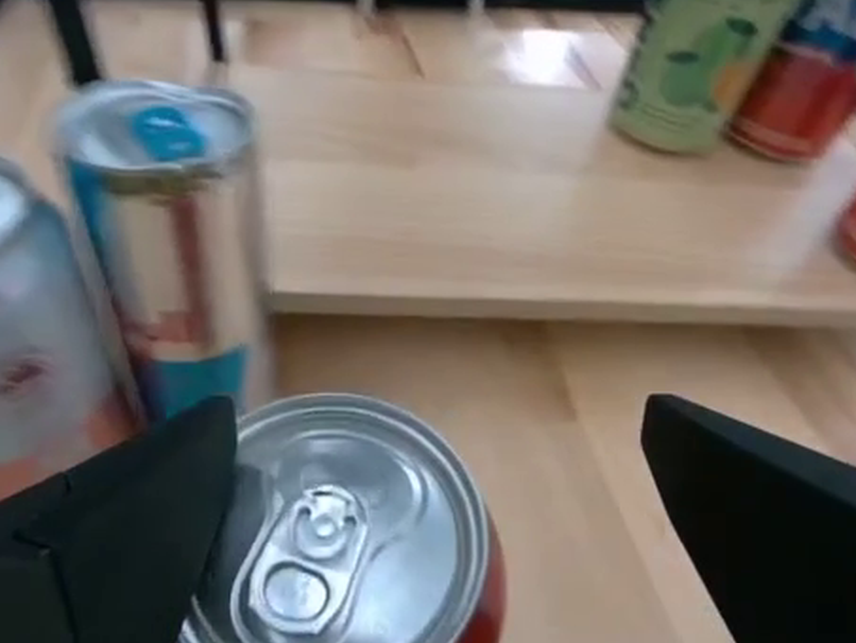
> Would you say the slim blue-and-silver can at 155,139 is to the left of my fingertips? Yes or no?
yes
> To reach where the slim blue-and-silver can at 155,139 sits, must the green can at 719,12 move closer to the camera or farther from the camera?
closer
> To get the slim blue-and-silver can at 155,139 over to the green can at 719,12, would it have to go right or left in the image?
right
